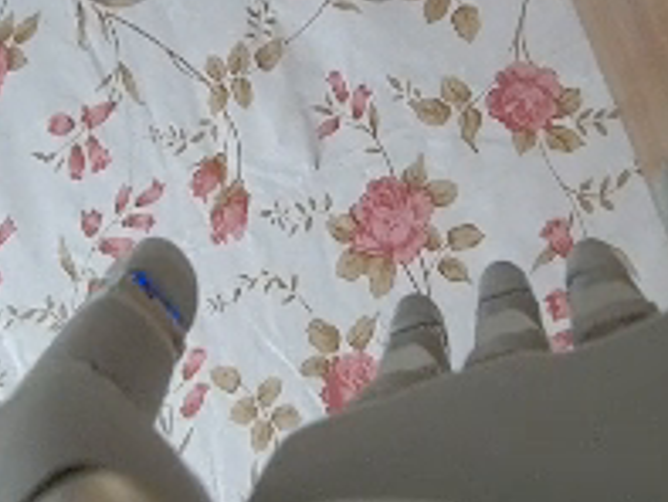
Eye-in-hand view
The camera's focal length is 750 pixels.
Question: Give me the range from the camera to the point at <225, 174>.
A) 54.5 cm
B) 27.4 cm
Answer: A)

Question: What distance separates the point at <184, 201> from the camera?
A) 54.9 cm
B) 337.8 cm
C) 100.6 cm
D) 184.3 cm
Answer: A)

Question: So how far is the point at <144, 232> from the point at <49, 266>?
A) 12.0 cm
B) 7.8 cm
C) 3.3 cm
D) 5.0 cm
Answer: B)

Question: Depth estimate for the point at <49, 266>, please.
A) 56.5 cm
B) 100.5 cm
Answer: A)

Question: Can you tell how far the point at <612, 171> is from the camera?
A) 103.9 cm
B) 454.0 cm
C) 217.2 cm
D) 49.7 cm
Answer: D)

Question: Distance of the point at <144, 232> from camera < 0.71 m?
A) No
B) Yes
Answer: B)

